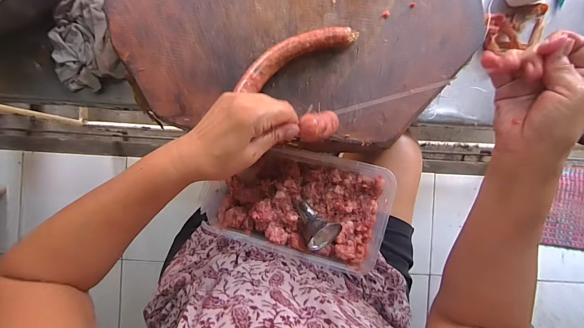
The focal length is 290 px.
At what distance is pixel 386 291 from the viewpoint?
44.8 cm

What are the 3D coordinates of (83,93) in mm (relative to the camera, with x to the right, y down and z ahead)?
(-330, -112, 463)

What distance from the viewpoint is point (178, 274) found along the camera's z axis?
44.6 cm

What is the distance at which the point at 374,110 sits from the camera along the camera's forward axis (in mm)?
373

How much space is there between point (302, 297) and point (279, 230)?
0.11 meters

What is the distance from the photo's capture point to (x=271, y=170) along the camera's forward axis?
47.5cm

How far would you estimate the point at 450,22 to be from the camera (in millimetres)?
378

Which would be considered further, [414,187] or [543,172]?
[414,187]

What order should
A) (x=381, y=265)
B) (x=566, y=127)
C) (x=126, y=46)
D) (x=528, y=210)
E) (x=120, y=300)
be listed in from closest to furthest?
(x=566, y=127) < (x=528, y=210) < (x=126, y=46) < (x=381, y=265) < (x=120, y=300)

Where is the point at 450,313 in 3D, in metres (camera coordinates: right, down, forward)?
(0.198, 0.188, 0.365)

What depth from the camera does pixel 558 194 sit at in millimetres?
1144

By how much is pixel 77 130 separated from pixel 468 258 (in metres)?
1.39

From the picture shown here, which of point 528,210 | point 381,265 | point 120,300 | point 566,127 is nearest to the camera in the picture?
point 566,127

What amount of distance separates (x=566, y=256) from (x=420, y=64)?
4.330ft

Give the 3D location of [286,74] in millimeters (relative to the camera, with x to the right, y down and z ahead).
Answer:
(-7, -114, 371)

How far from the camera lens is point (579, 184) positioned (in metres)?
1.14

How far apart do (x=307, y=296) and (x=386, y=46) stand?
321 mm

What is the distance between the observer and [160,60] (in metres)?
0.37

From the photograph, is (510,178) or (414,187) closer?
(510,178)

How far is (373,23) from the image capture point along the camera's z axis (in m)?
0.37

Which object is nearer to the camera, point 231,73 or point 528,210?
point 528,210

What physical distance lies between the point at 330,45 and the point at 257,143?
16.6 cm

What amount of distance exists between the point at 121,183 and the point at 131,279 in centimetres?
107.4
